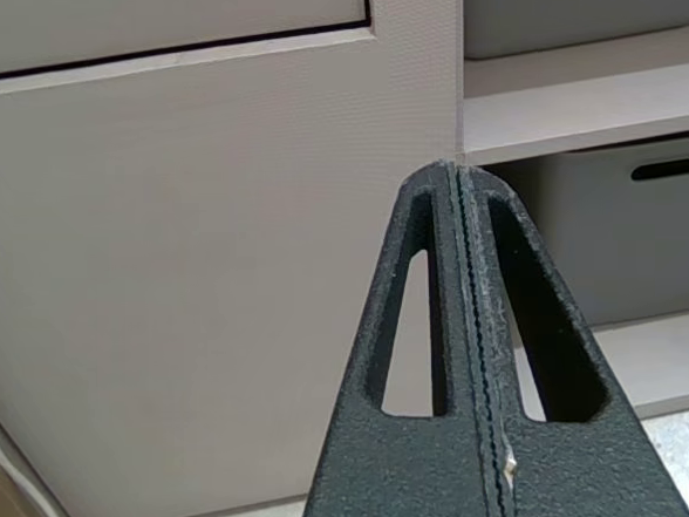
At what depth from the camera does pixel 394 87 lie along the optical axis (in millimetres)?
495

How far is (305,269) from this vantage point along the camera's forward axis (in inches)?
23.49

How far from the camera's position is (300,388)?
2.300ft

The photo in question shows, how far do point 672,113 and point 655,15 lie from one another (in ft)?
0.34

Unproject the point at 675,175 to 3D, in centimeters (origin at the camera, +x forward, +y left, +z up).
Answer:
(74.0, -32.9, 8.3)

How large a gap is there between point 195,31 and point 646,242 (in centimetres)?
55.0

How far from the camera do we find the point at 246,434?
742mm

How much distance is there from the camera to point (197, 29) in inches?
18.39

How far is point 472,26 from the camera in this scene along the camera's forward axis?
605 mm

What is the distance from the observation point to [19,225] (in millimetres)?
534

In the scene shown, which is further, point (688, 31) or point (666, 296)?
point (666, 296)

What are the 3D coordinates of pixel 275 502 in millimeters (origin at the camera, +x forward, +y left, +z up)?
(851, 74, -263)

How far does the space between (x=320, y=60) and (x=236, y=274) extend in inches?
7.59

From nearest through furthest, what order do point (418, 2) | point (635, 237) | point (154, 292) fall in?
point (418, 2)
point (154, 292)
point (635, 237)

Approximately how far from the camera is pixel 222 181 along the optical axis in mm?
529

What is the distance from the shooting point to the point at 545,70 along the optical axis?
620 millimetres

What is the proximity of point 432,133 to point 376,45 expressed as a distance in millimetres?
81

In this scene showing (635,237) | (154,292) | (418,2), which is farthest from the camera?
(635,237)

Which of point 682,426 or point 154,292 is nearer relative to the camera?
point 154,292

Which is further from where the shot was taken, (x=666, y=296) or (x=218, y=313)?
(x=666, y=296)

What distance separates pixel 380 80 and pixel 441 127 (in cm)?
5.9

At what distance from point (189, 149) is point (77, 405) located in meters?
0.29

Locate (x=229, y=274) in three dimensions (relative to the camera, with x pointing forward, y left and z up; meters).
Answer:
(0.592, 0.087, -0.011)
